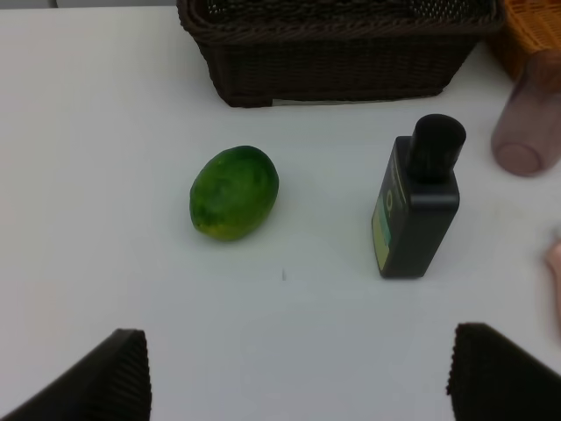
Input: With pixel x increasing to the right, is the image centre's x minus the cup at pixel (526, 123)'s x-coordinate positive or negative?
Output: negative
Input: For a person standing opposite the camera and facing it, which side of the green fruit at pixel (233, 192) is the cup at pixel (526, 123) on from their point of view, right or left?
Output: left
